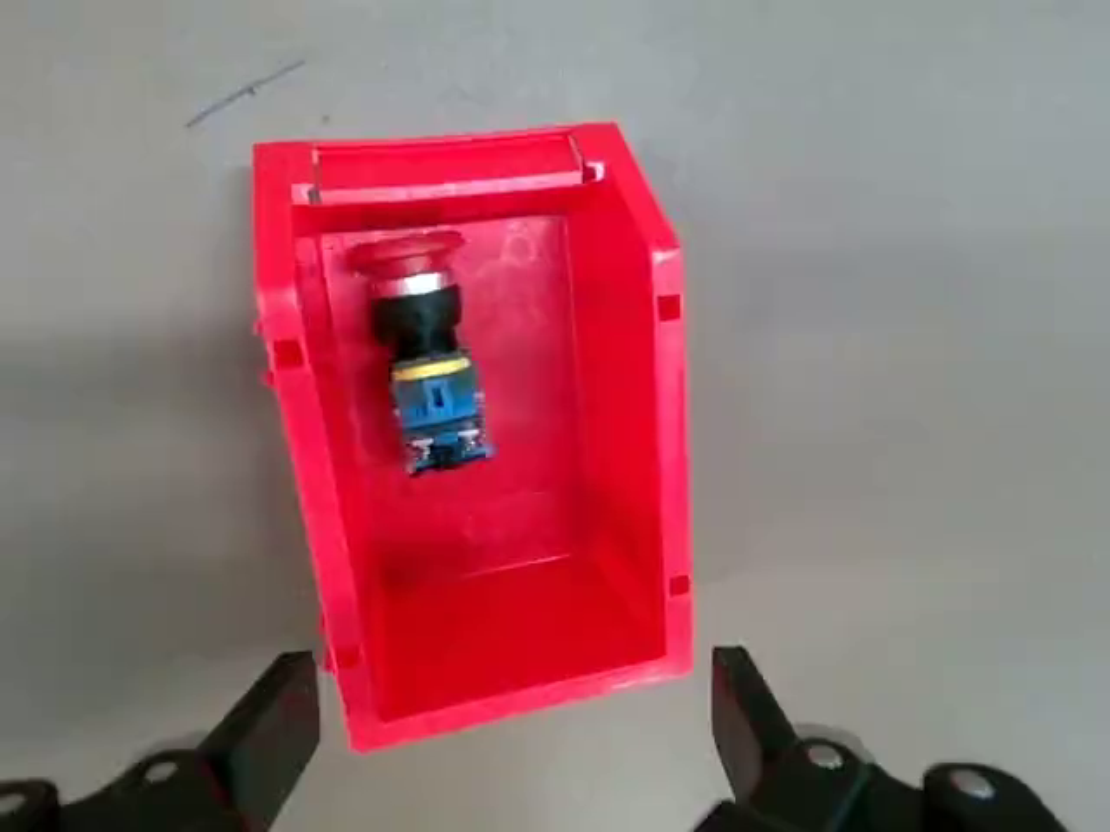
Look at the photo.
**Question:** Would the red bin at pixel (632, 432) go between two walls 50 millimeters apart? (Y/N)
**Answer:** N

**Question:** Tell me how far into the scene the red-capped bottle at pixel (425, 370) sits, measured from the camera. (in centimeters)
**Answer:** Around 21.9 centimeters

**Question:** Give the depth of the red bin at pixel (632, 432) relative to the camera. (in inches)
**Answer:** Around 8.5 inches

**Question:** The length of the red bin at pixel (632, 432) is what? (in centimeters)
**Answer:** Around 18.1 centimeters

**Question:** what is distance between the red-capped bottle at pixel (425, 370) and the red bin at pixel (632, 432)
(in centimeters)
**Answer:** Around 7.0 centimeters

